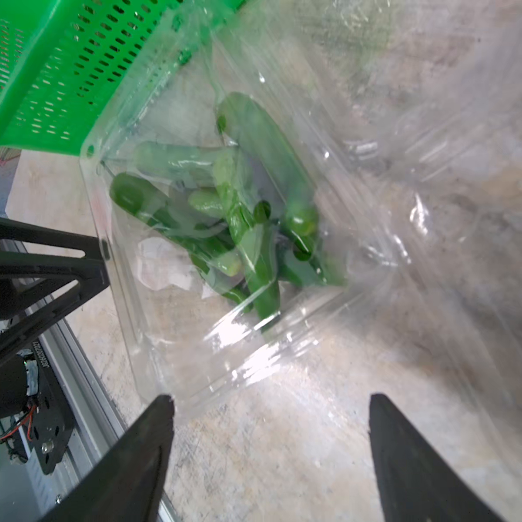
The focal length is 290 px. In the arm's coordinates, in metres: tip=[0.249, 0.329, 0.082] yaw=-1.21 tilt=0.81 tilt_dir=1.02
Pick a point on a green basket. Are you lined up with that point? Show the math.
Green basket: at (46, 55)
Spot straight below the gripper: (344, 371)
Gap right in the image ≈ -0.159 m
Gap up in the image ≈ 0.180 m
Image right, in the arm's axes = (cos(yaw), sin(yaw)) = (cos(-1.21), sin(-1.21)) = (0.353, -0.936)
Image up, in the arm's axes = (-sin(yaw), cos(yaw)) = (0.936, 0.353)
Move = gap right × image right + gap up × image up = -0.159 × (0.353, -0.936) + 0.180 × (0.936, 0.353) = (0.112, 0.212) m
Goal = tip + move = (0.249, 0.329) + (0.112, 0.212) = (0.361, 0.541) m
Length of the move = √(0.112² + 0.212²) = 0.240 m
Lined up (within 0.02 m)? 0.240 ≥ 0.02, so no
